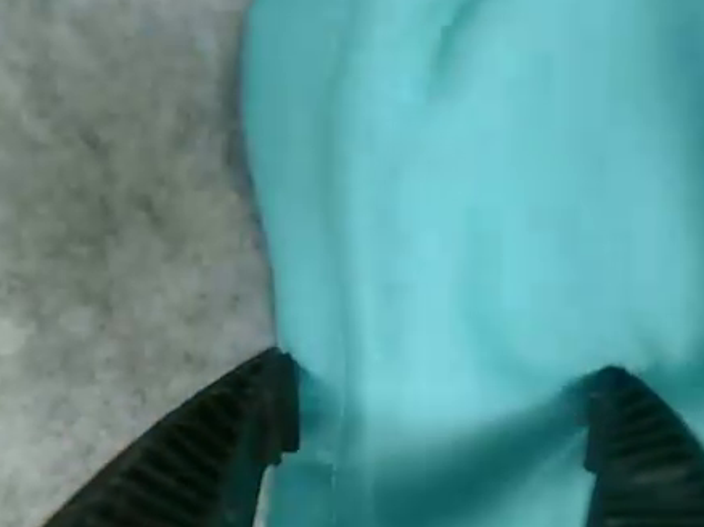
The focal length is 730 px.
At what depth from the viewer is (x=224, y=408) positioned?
0.365 feet

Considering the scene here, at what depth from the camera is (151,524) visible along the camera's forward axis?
90 millimetres

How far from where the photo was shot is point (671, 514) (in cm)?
8.9

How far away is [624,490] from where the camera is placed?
0.094 meters

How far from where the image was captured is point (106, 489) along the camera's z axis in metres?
0.094

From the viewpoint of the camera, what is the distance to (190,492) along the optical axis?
3.75 inches

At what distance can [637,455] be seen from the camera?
0.100m
